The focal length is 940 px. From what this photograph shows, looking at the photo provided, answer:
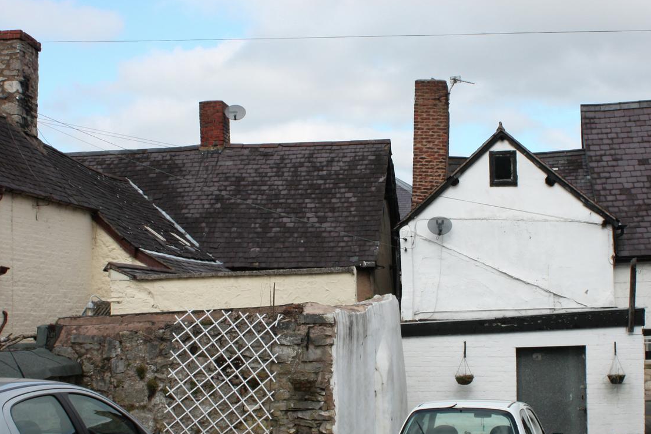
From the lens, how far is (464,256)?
1956 cm

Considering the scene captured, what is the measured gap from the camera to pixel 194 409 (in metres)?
11.7

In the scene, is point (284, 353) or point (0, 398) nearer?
point (0, 398)

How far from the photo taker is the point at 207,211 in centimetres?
2456

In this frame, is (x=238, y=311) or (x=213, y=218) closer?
(x=238, y=311)

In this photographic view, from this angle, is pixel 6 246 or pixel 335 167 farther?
pixel 335 167

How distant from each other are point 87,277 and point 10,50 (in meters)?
5.29

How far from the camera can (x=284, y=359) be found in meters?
11.4

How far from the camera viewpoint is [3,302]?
52.8 feet

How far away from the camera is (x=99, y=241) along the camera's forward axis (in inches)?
763

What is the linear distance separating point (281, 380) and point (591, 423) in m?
8.86

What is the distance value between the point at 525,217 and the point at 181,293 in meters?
7.21

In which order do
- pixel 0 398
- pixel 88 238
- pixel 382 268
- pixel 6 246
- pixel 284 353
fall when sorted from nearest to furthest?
pixel 0 398 < pixel 284 353 < pixel 6 246 < pixel 88 238 < pixel 382 268

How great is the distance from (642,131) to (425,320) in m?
8.78

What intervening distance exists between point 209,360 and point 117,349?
1.27 meters

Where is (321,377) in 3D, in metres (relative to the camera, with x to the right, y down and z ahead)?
(-0.04, 1.92, 11.23)

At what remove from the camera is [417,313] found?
19.4 m

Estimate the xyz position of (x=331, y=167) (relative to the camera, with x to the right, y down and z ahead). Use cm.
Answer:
(16, -134, 2530)

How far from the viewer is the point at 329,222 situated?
23.2 m

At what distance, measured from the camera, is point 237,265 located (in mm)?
22652

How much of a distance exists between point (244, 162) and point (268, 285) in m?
8.64

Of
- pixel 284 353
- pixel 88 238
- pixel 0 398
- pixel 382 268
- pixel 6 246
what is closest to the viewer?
pixel 0 398

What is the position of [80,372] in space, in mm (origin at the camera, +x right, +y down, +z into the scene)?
(-3109, 1971, 12038)
